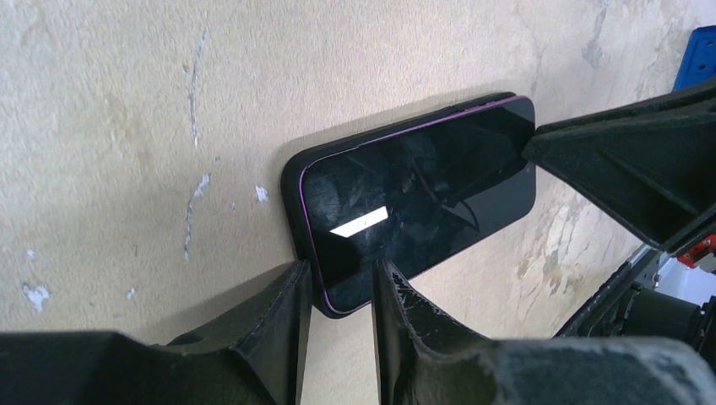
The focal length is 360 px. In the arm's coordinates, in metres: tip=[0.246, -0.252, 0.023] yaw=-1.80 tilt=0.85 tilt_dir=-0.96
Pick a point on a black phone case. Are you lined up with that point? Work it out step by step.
Black phone case: at (306, 156)
Spot straight below the gripper: (338, 263)
Error right in the picture ≈ -0.010 m
Error up in the picture ≈ 0.045 m
Picture right, in the arm's axes = (cos(yaw), sin(yaw)) = (cos(-1.80), sin(-1.80)) = (-0.227, -0.974)
Picture up, in the arm's axes = (-sin(yaw), cos(yaw)) = (0.974, -0.227)
Move = error right * picture right + error up * picture up = -0.010 * (-0.227, -0.974) + 0.045 * (0.974, -0.227) = (0.046, 0.000) m
Goal = tip + move = (0.246, -0.252) + (0.046, 0.000) = (0.292, -0.252) m
Length of the move = sqrt(0.046^2 + 0.000^2) = 0.046 m
Lined up (within 0.02 m)? 0.046 >= 0.02, so no
